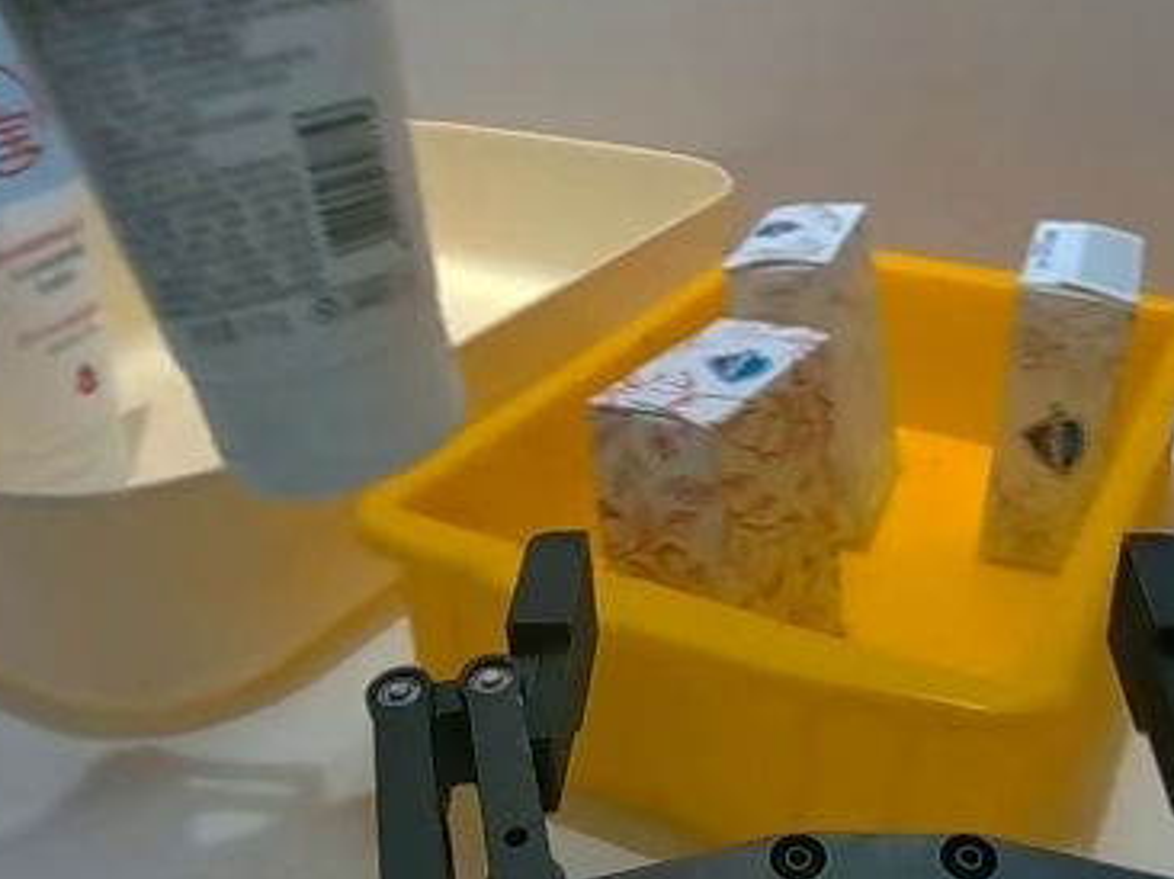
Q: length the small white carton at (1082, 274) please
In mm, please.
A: Estimated 110 mm.
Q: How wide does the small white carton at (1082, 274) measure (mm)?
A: I'd estimate 32 mm.
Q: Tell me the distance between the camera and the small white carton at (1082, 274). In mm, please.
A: I'd say 376 mm.
